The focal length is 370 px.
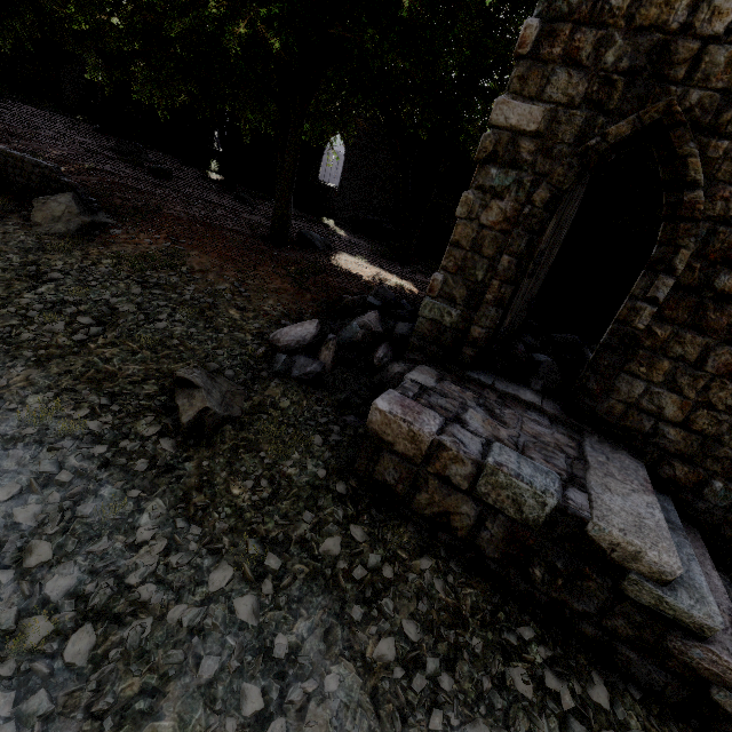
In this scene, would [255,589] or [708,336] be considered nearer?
[255,589]

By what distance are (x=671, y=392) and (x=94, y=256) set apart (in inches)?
414

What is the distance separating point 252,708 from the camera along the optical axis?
9.91 feet

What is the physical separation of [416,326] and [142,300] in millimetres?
5124

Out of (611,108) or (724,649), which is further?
(611,108)

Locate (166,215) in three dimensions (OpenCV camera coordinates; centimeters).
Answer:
(-538, -406, 988)

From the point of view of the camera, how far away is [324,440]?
5430 millimetres

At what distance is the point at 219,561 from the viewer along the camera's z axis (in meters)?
3.83

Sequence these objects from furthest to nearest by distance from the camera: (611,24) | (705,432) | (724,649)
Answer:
(705,432) → (611,24) → (724,649)

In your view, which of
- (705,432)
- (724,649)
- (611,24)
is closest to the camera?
(724,649)

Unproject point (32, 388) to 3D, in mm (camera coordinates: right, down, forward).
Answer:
(-4427, 296, 4859)

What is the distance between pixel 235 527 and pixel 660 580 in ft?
14.4

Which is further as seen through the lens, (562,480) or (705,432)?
(705,432)

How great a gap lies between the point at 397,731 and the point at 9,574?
12.1 ft

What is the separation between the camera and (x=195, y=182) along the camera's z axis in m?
16.2

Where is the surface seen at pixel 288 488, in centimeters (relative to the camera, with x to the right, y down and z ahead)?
(-99, 157, 468)

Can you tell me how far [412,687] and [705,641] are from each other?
292 centimetres

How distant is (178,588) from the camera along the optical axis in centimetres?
355

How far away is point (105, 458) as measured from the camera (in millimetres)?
4348

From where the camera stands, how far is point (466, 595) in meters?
4.21

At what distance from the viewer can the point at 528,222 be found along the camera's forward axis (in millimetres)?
5316

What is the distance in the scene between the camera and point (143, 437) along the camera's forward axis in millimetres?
4719

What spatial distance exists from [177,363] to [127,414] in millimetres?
1210
